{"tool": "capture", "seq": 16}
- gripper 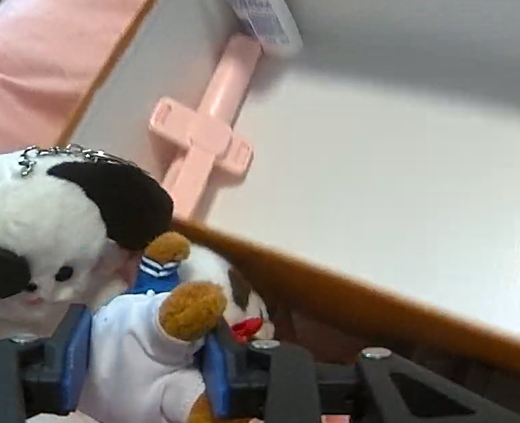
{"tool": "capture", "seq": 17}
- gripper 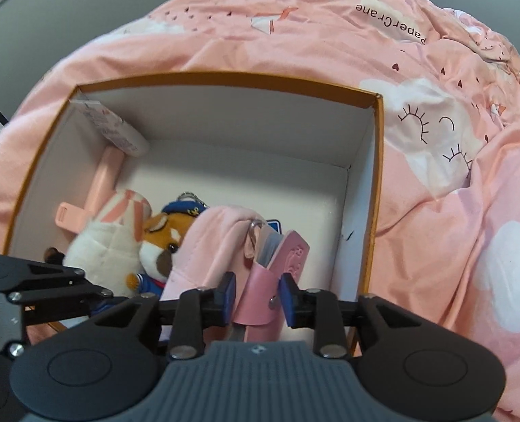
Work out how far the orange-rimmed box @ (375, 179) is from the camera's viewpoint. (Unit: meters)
I'd estimate 0.14 metres.
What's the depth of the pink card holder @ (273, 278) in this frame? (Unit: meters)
I'd estimate 0.14 metres.
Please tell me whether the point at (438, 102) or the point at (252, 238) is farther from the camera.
I think the point at (438, 102).
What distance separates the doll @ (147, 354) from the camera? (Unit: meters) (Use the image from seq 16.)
It's about 0.12 metres away.
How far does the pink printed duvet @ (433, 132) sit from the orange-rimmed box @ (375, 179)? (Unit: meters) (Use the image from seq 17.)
Close to 0.22 metres.
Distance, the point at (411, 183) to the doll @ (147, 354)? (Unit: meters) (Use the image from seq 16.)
They're about 0.24 metres apart.
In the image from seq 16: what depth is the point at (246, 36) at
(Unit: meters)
It's 0.39 metres away.
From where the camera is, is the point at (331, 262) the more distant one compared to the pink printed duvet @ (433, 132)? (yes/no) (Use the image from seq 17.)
No
